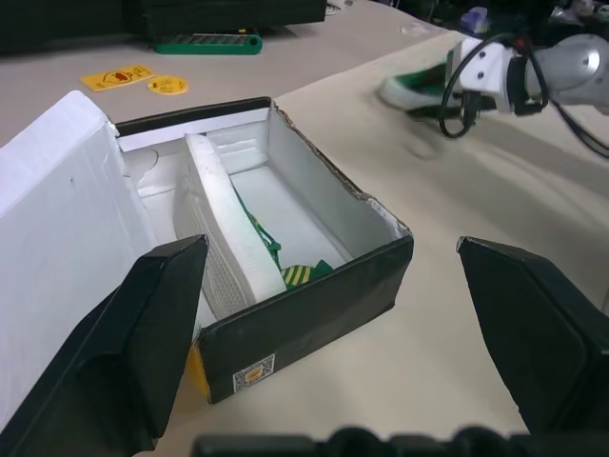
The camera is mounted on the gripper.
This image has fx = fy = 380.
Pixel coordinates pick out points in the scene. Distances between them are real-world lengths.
**Q: distance between the spot at (551, 58) and the spot at (410, 207)? Say it as you would aloud.**
eighteen centimetres

**Q: distance between the spot at (287, 443) and the spot at (565, 283)? Say it as you would aloud.**
six centimetres

**Q: distance between the spot at (372, 83) and the spot at (282, 36)? Say it as you would aloud.**
nineteen centimetres

